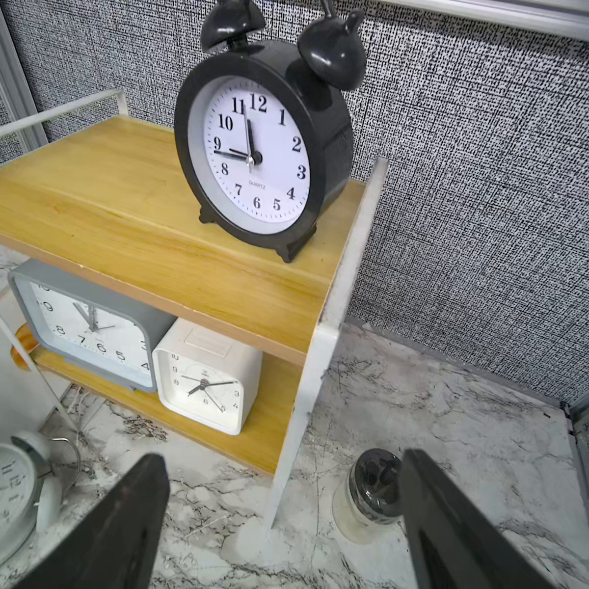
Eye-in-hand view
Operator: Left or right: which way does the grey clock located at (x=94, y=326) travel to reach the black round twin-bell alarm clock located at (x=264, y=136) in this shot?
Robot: Right
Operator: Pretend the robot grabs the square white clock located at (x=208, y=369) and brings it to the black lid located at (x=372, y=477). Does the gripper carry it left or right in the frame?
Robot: Right
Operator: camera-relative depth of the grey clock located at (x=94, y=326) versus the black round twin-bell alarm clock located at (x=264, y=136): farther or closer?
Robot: Farther
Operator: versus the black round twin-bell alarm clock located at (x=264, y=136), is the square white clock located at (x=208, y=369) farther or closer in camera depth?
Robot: Farther
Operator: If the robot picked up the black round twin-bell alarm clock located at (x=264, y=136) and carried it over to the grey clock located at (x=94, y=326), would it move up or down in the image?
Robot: Down
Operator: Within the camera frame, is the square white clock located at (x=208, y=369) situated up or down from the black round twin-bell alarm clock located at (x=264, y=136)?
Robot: Down
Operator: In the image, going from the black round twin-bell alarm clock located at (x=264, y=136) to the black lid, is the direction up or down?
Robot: Down
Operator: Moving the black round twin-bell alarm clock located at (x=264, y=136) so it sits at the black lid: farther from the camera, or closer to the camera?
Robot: Farther
